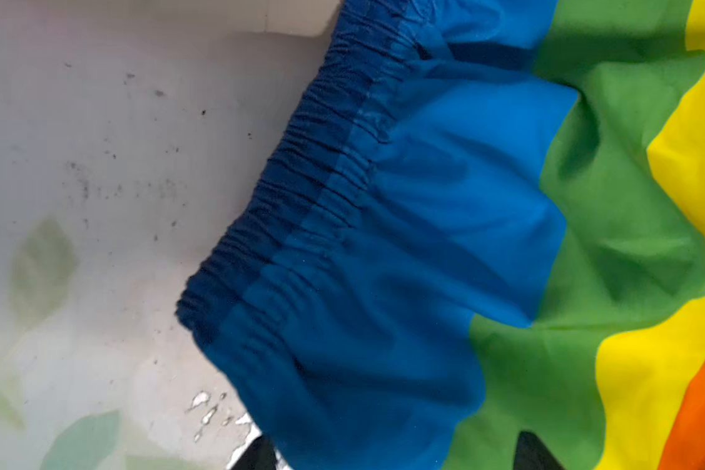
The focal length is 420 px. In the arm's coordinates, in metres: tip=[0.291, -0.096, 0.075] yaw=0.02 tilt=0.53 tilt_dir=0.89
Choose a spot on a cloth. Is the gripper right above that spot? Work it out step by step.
Cloth: at (622, 217)
Where the gripper would land: (324, 340)
Error right in the picture ≈ 0.111 m
Error up in the picture ≈ 0.042 m
Picture right, in the arm's axes = (cos(yaw), sin(yaw)) = (cos(0.02), sin(0.02)) = (1.000, 0.020)
Picture up, in the arm's axes = (-sin(yaw), cos(yaw)) = (-0.020, 1.000)
Move = error right * picture right + error up * picture up = 0.111 * (1.000, 0.020) + 0.042 * (-0.020, 1.000) = (0.110, 0.044) m
Goal = tip + move = (0.291, -0.096) + (0.110, 0.044) = (0.401, -0.052) m
Distance to move = sqrt(0.110^2 + 0.044^2) = 0.118 m
Lined up (within 0.02 m)? 0.118 >= 0.02, so no
